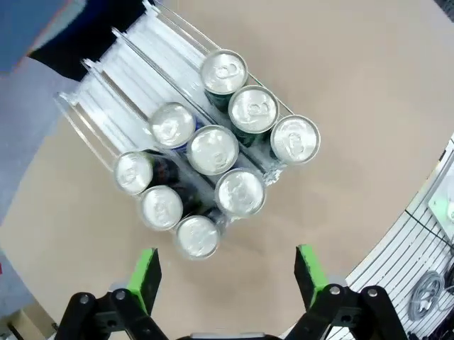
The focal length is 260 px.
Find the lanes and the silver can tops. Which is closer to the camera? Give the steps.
Lanes: pixel (141, 57), depth ≈ 40.2 cm
Silver can tops: pixel (213, 149), depth ≈ 26.1 cm
Depths: 26.1 < 40.2
Closer to the camera: silver can tops
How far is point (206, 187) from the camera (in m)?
0.39
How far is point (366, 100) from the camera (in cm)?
38.2
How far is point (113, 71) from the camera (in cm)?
40.6
